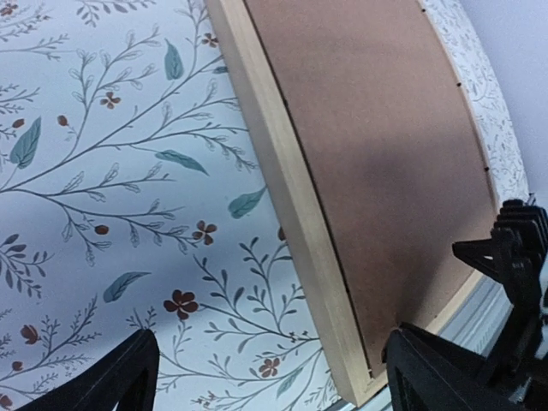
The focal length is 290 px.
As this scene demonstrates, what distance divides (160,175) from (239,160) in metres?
0.053

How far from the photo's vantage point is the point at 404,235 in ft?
0.715

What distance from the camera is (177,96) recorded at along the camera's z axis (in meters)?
0.176

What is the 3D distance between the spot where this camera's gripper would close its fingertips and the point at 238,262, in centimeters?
9.1

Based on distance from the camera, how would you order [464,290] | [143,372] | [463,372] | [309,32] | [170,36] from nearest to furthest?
[143,372], [463,372], [170,36], [309,32], [464,290]

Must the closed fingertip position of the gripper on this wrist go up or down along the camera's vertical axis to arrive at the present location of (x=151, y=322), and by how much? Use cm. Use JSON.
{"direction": "down", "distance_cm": 1.9}

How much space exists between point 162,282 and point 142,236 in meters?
0.029

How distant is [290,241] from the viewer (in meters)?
0.191

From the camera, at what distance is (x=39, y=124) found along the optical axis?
0.134 m

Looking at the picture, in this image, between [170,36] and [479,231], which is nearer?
[170,36]

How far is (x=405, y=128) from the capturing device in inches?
9.55

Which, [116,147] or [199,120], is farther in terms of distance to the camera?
[199,120]

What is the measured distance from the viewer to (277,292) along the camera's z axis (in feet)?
0.625

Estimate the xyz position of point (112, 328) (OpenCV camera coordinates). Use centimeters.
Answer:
(-9.2, 7.3, 14.0)

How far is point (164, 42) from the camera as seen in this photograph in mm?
176

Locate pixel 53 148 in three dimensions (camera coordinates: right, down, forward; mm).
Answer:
(-128, -31, 137)

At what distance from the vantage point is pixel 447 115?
0.962 feet

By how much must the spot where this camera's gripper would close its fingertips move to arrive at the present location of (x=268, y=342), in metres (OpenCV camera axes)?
(-0.002, 0.043, 0.089)

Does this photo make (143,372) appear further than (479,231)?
No

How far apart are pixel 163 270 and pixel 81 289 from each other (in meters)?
0.051

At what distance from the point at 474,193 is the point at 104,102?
38.6cm

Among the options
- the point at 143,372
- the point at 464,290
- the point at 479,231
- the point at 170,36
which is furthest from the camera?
the point at 479,231

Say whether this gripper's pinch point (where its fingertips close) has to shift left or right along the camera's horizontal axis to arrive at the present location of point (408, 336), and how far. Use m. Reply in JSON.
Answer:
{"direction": "right", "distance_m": 0.045}

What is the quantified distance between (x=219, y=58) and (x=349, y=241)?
15.9cm

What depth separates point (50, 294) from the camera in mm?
127

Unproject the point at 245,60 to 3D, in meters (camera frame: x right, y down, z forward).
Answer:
(-0.017, -0.091, 0.173)

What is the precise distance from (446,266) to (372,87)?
184 millimetres
